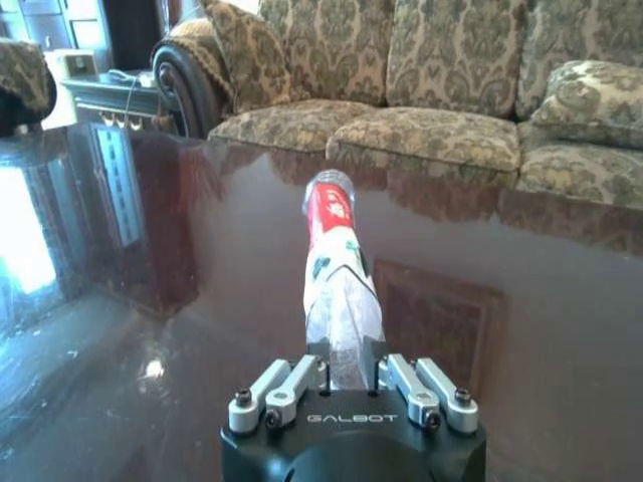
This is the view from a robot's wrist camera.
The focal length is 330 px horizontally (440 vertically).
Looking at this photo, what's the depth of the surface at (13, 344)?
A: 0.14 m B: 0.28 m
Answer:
B
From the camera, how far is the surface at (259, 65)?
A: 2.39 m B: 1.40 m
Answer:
B
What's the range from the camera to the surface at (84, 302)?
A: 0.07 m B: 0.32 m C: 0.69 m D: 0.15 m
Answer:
B
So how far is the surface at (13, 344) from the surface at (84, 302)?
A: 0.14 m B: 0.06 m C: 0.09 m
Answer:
B
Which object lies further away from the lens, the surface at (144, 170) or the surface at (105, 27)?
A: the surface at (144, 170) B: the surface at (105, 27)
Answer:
B
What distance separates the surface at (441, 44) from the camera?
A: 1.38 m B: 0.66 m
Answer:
A
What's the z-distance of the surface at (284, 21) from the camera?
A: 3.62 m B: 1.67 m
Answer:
B
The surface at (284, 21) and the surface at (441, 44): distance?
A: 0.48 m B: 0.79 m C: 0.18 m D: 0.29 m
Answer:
B
